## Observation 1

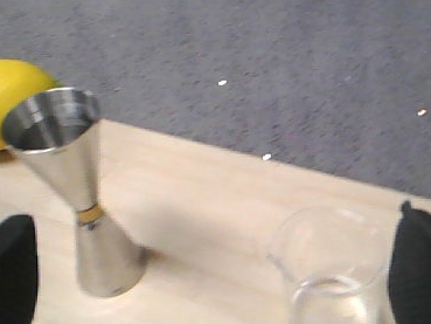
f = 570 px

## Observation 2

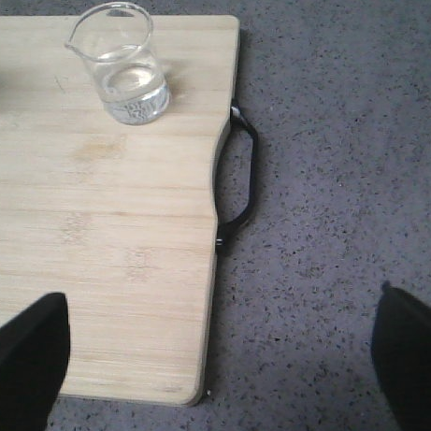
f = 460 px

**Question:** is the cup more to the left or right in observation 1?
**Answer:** right

